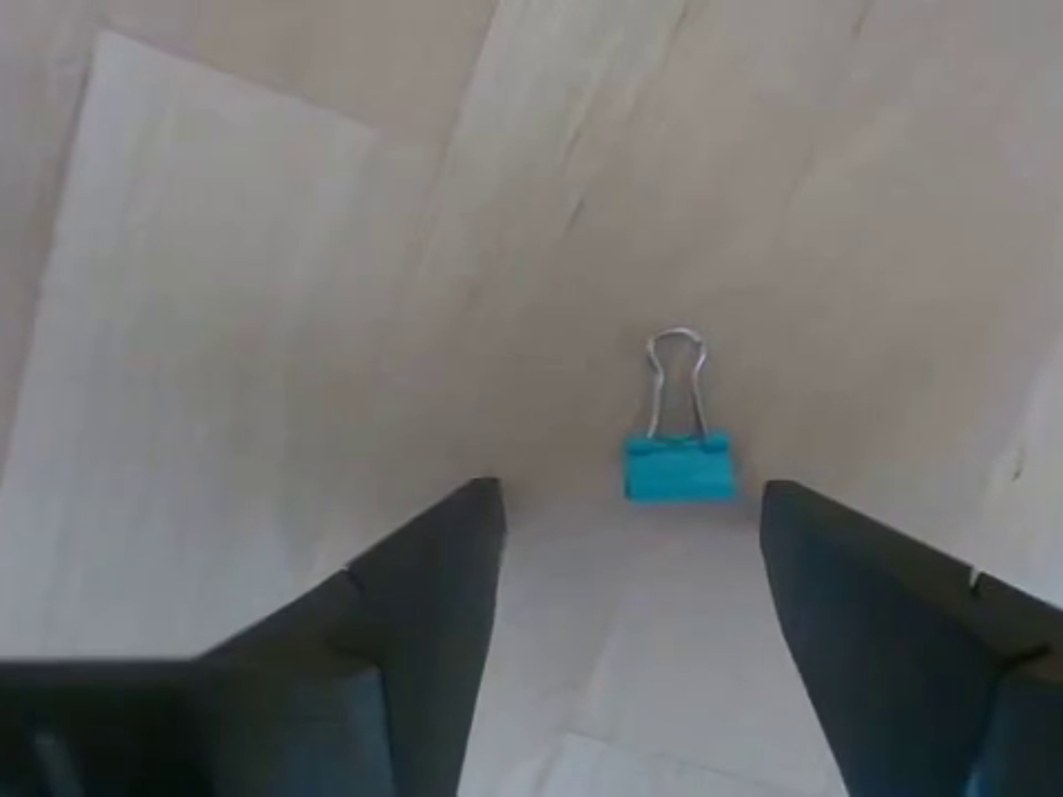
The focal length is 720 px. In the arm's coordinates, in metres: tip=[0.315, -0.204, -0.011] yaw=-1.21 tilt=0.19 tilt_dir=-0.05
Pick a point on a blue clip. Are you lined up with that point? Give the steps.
Blue clip: pixel (678, 461)
Going straight down, the gripper lands at: (616, 514)
Offset right in the picture ≈ 0.009 m
Offset up in the picture ≈ 0.009 m
Picture right, in the arm's axes = (cos(yaw), sin(yaw)) = (cos(-1.21), sin(-1.21)) = (0.353, -0.936)
Picture up, in the arm's axes = (-sin(yaw), cos(yaw)) = (0.936, 0.353)
Move = offset right × picture right + offset up × picture up = 0.009 × (0.353, -0.936) + 0.009 × (0.936, 0.353) = (0.012, -0.005) m
Target = tip + move = (0.315, -0.204) + (0.012, -0.005) = (0.327, -0.209) m
Length of the move = √(0.012² + (-0.005)²) = 0.013 m
Lined up (within 0.02 m)? 0.013 < 0.02, so yes
